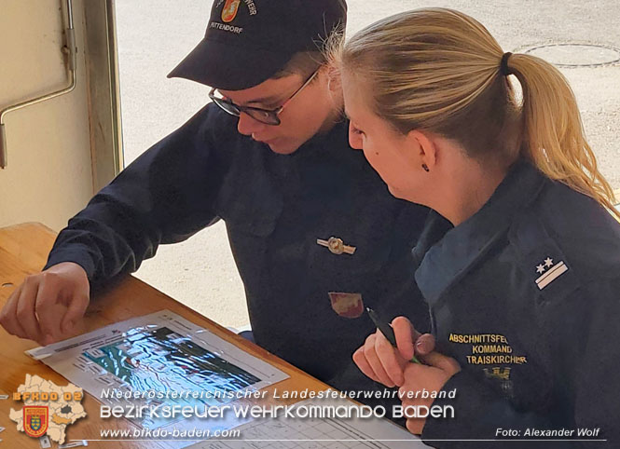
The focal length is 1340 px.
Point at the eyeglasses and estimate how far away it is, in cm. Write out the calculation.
Pixel: (257, 111)
Endpoints: (220, 107), (313, 78)
Span in the image = √((313 − 220)² + (107 − 78)²) = 97 px
Actual span ≈ 13.6 cm
Depth = focal length × actual span ÷ span in the image = 1340 × 13.6 ÷ 97 = 187.9 cm
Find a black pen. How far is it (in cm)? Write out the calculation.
Pixel: (387, 331)
Endpoints: (366, 306), (420, 363)
Span in the image = √((420 − 366)² + (363 − 306)²) = 79 px
Actual span ≈ 9.6 cm
Depth = focal length × actual span ÷ span in the image = 1340 × 9.6 ÷ 79 = 162.8 cm
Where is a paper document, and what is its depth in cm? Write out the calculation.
Pixel: (158, 366)
Endpoints: (26, 351), (287, 377)
Span in the image = √((287 − 26)² + (377 − 351)²) = 262 px
Actual span ≈ 33.7 cm
Depth = focal length × actual span ÷ span in the image = 1340 × 33.7 ÷ 262 = 172.4 cm
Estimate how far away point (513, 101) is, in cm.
163.1
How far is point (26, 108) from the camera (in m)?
2.532
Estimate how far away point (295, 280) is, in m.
1.932
